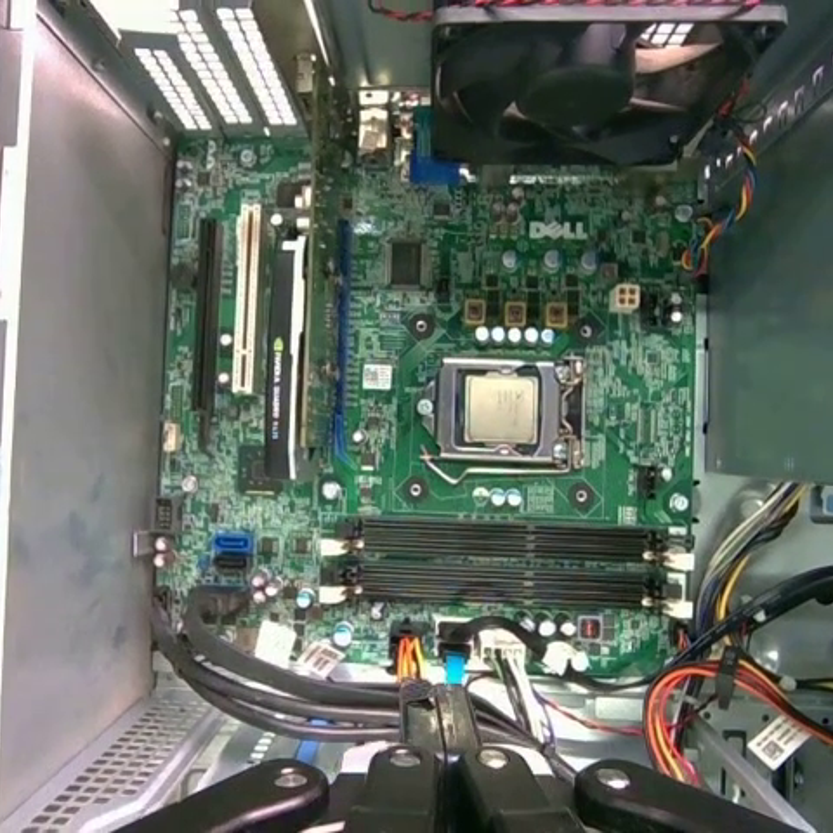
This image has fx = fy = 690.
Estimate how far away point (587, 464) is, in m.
0.312
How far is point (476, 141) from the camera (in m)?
0.258
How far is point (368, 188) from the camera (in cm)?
32.2
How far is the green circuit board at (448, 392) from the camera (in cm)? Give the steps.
Physical span ≈ 24.4 cm
Opposite edges: (166, 379), (693, 404)
Span in pixels = √((693 − 166)² + (404 − 379)²) = 528 px
Distance = focal length × physical span / span in pixels = 690 × 24.4 / 528 = 31.9 cm
